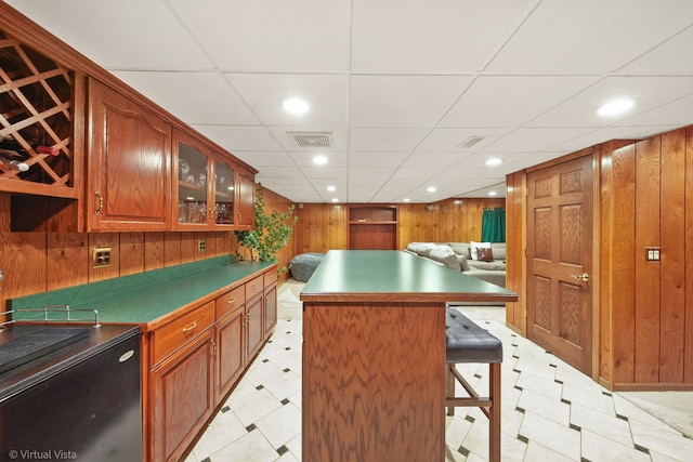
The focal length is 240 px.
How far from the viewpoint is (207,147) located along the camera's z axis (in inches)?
87.5

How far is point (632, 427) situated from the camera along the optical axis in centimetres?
175

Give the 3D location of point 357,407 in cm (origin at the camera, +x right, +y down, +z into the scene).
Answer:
(6, 87, 118)

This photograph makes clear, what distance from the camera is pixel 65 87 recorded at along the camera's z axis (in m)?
1.17

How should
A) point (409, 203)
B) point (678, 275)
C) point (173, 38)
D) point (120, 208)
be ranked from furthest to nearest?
point (409, 203) > point (678, 275) > point (120, 208) > point (173, 38)

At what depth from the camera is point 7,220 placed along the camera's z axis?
1170mm

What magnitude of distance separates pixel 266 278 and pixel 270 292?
0.79 ft

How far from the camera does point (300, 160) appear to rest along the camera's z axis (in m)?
2.80

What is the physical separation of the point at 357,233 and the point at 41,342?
714cm

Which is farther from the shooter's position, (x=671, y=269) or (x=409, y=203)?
(x=409, y=203)

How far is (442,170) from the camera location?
3357mm

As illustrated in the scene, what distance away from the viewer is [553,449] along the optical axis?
1.57 meters

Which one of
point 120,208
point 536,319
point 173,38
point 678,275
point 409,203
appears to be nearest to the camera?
point 173,38

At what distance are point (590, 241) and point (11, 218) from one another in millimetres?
4220

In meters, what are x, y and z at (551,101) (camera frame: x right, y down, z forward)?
(1.28, -0.81, 1.50)

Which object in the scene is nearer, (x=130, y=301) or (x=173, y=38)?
(x=173, y=38)

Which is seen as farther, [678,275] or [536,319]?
[536,319]

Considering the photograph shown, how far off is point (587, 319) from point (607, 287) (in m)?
0.41

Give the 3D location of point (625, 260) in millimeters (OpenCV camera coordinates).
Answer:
(2512, 263, 2170)

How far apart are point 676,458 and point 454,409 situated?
1.29 meters

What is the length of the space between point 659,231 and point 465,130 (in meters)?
1.97

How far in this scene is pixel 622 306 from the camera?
217cm

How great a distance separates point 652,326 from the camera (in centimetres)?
212
